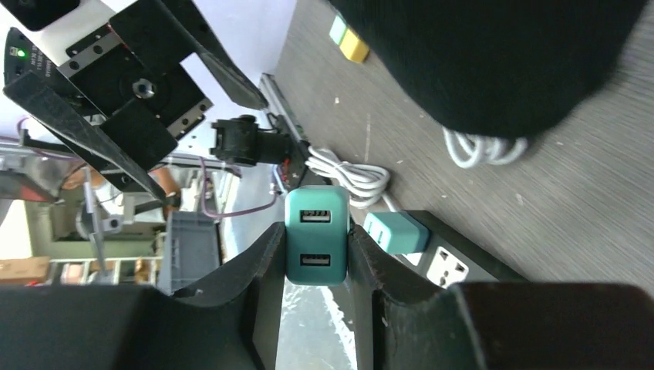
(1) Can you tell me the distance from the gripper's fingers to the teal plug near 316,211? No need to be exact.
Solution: It measures 2 cm.
